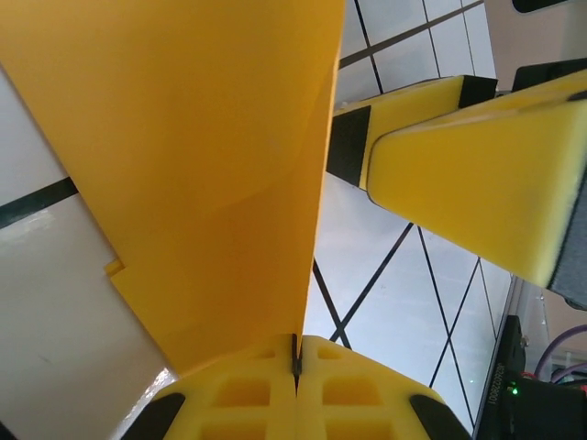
Depth estimate for the sheet @ (x=212, y=157), please.

4.2 inches.

How far is the surface at (x=121, y=220) from me, looking through this camera?

3.5 inches.

Is the surface at (x=524, y=191) more in the foreground than the surface at (x=98, y=27)? (Y/N)

Y.

Which one is more distant from the lens: the surface at (x=142, y=297) or the surface at (x=461, y=70)?

The surface at (x=461, y=70).

